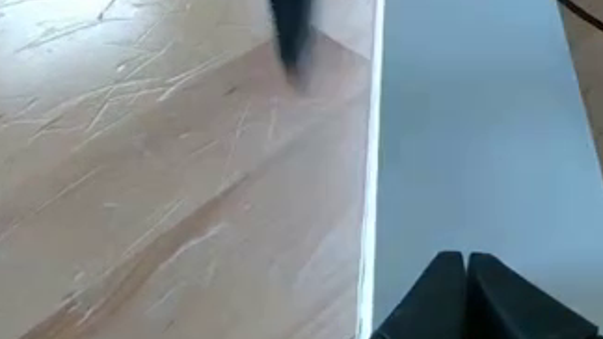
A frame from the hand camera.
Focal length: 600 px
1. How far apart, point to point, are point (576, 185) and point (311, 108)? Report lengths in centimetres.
I get 8.2 cm.
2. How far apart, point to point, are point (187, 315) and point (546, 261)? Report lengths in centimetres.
I get 8.4 cm.
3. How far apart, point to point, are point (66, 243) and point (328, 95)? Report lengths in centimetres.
I get 8.3 cm.
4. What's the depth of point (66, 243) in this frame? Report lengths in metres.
0.163 m or so.
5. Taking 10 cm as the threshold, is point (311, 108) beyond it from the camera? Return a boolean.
True
